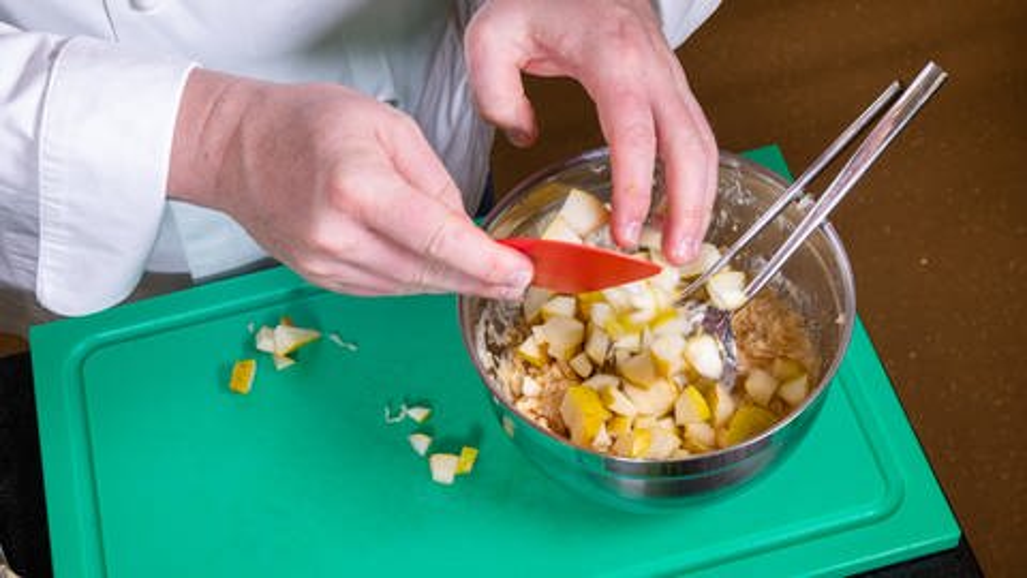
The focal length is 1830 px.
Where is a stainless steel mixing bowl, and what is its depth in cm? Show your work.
Pixel: (732, 215)
Endpoints: (501, 420), (839, 245)
Apparent span = sqrt((839 - 501)**2 + (420 - 245)**2) = 381 px
Actual span ~ 19.4 cm
Depth = focal length * actual span / apparent span = 1830 * 19.4 / 381 = 93.2 cm
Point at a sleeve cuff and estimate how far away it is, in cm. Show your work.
Pixel: (103, 172)
Endpoints: (80, 313), (120, 46)
Apparent span = sqrt((120 - 80)**2 + (313 - 46)**2) = 270 px
Actual span ~ 13.1 cm
Depth = focal length * actual span / apparent span = 1830 * 13.1 / 270 = 88.8 cm
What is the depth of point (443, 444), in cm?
100.3
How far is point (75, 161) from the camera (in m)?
0.877
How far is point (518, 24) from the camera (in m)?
0.914
